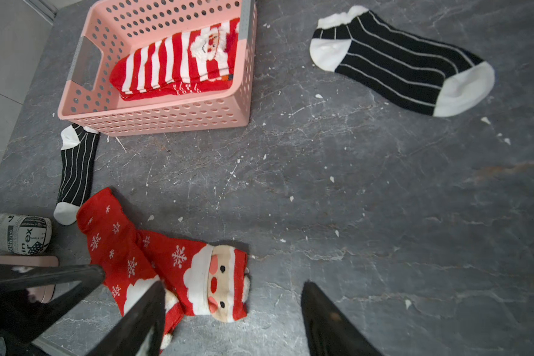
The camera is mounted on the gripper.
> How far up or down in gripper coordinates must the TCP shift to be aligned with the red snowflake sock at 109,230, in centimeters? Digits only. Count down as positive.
11.9
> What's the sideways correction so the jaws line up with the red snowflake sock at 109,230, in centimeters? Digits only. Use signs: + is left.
19.4
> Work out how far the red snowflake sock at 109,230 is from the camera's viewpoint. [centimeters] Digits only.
30.6
